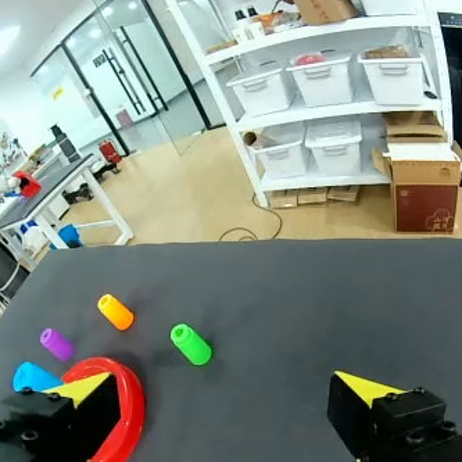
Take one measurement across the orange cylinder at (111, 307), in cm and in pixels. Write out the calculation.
True size ≈ 5.9 cm
Edges: (101, 297), (129, 325)
Apparent size = √((129 - 101)² + (325 - 297)²) = 40 px
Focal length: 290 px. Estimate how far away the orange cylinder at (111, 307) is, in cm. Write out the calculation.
Depth = focal length · true size / apparent size = 290 · 5.9 / 40 = 42.8 cm
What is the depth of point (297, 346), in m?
0.307
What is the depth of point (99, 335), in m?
0.441
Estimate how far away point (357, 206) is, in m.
1.542
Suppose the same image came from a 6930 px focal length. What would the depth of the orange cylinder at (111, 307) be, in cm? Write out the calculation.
Depth = focal length · true size / apparent size = 6930 · 5.9 / 40 = 1022.2 cm
